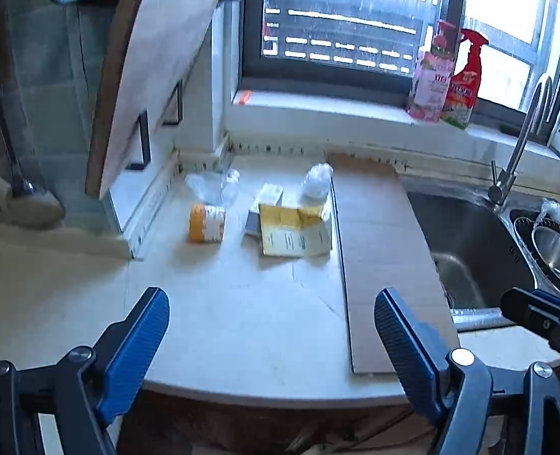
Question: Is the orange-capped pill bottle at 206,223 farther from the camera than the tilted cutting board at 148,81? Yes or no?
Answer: Yes.

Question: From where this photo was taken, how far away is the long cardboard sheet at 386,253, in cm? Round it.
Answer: 48 cm.

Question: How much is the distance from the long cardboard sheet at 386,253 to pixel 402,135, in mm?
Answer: 358 mm.

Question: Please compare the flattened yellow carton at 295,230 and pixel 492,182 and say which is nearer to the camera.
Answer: The flattened yellow carton at 295,230.

